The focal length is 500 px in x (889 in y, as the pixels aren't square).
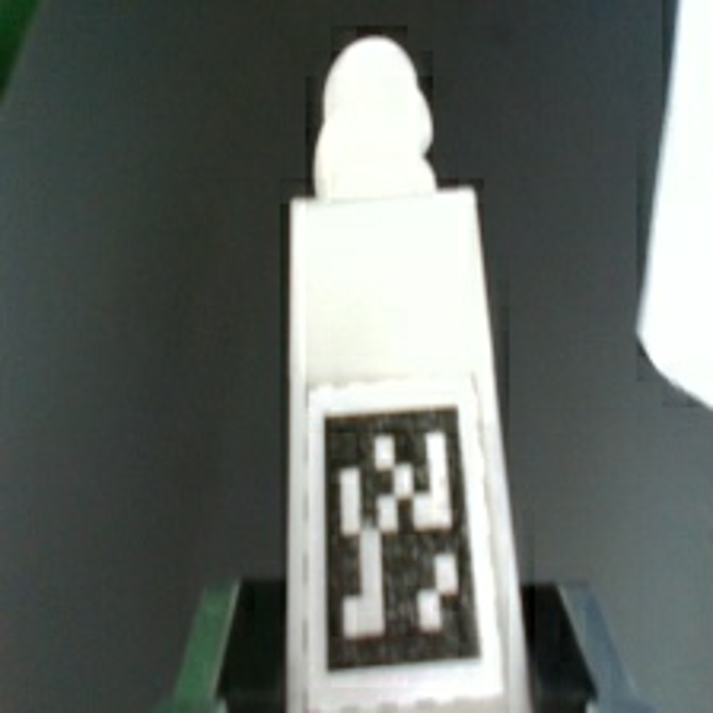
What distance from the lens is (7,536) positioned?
0.545ft
